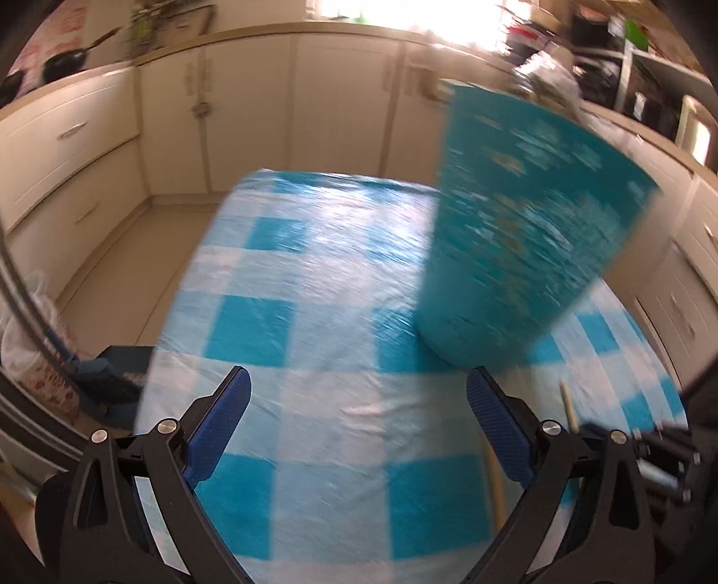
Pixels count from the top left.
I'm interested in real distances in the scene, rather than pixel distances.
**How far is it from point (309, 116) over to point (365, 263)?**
~87 centimeters

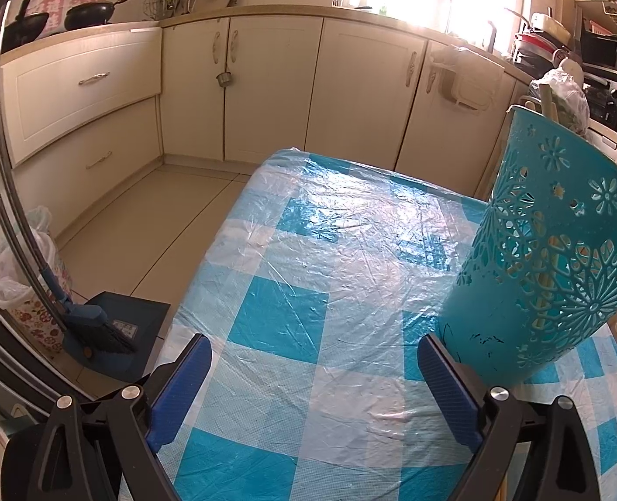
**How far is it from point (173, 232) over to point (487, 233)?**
~92 centimeters

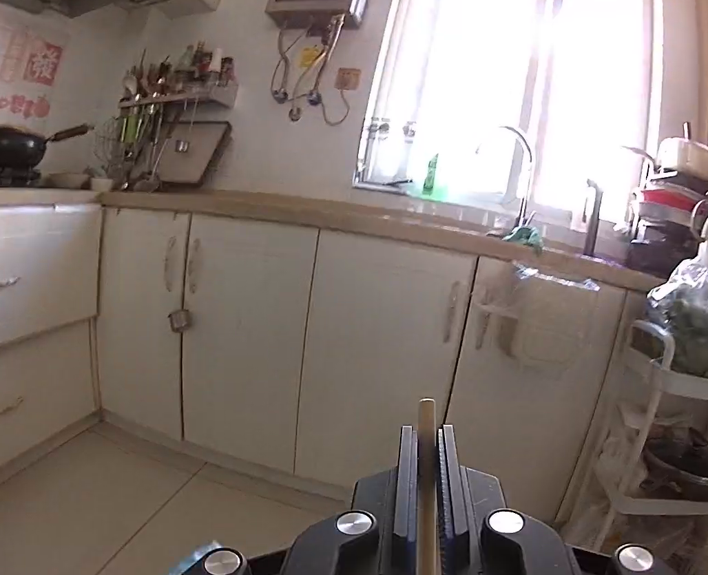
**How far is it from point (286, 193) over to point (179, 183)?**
~42 centimeters

